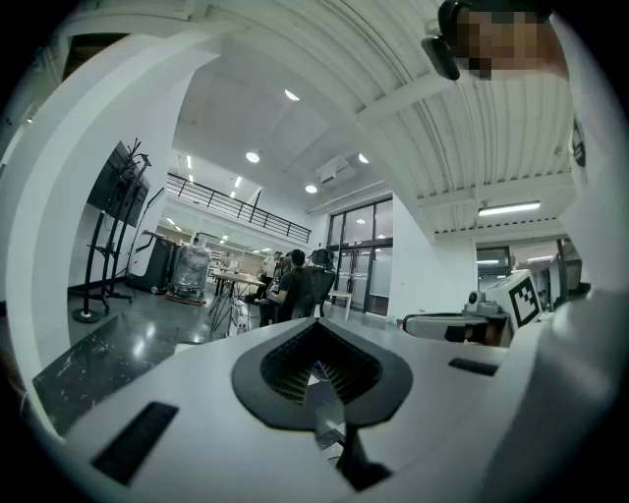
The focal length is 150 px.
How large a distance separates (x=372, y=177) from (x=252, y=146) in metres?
4.942

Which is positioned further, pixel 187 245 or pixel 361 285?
pixel 361 285

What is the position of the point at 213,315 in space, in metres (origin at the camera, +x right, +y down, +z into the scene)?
(-1.614, 1.081, 1.999)

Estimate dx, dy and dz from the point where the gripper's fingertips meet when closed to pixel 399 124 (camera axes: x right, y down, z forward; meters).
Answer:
(0.911, -1.405, 1.091)

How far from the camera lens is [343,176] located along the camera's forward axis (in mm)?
5782

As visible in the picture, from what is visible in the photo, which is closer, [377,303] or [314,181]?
[377,303]

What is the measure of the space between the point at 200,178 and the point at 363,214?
8181 mm

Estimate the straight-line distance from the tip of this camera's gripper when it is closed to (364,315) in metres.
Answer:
5.212

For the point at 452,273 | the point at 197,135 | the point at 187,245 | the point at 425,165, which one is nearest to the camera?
the point at 425,165

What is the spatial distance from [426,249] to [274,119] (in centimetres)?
618.2

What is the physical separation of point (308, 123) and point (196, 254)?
16.122 feet

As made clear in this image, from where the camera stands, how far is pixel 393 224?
4.626 m

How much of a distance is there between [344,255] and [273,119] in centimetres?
584.6

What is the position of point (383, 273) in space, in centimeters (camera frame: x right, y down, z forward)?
(240.8, 87.5, 487.8)

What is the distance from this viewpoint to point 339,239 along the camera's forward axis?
6.870 m

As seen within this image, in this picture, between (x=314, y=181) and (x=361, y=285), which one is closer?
(x=361, y=285)

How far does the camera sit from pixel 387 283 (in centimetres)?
465.4

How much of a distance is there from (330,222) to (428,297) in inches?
215.95

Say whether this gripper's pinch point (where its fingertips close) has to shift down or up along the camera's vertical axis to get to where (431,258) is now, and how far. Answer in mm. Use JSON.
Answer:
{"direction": "down", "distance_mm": 232}

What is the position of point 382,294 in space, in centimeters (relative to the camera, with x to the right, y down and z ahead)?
(230.9, 155.3, 467.3)

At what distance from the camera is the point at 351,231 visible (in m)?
6.468

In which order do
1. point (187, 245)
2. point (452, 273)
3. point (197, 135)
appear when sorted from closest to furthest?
point (187, 245), point (452, 273), point (197, 135)

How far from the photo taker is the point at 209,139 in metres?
4.336

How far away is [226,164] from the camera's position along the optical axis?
209.83 inches

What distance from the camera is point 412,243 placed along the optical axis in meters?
4.019

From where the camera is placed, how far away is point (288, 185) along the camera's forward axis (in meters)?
6.989

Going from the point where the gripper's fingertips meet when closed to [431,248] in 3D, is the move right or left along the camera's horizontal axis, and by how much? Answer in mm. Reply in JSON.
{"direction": "right", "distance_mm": 3275}
